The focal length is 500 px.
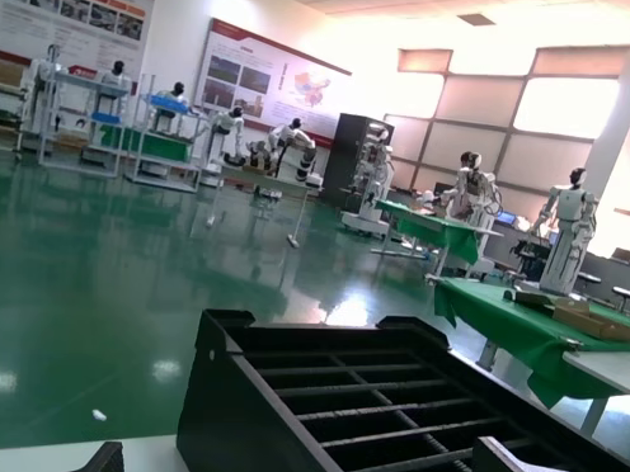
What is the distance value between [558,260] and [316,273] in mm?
2693

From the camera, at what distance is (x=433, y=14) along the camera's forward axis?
7.320 m

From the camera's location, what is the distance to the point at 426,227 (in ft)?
18.554

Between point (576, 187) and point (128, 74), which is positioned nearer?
point (576, 187)

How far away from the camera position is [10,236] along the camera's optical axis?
3.221m

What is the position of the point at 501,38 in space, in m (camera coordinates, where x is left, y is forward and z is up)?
(-2.730, 7.549, 2.907)

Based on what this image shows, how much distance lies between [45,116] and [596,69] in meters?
7.119

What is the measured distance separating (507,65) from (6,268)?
7099 mm

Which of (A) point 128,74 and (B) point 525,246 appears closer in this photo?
(B) point 525,246

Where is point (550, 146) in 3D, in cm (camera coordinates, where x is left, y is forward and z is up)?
(-320.2, 701.2, 121.7)

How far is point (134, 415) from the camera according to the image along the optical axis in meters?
1.799

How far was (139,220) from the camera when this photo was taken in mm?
4545

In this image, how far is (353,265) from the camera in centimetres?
509.9

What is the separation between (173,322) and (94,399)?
0.878 metres

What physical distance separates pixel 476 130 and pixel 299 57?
3.007 meters

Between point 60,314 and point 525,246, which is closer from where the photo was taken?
point 60,314

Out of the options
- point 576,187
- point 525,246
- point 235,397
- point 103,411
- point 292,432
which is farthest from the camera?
point 525,246

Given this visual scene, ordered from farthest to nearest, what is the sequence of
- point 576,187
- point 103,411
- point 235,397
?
point 576,187, point 103,411, point 235,397

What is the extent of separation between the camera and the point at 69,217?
4.032m

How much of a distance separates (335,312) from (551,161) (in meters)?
4.834

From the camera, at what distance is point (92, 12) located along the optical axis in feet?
21.170

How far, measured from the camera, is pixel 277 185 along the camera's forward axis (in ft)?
16.325

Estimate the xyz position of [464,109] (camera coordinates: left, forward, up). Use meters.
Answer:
(-2.266, 7.795, 1.926)
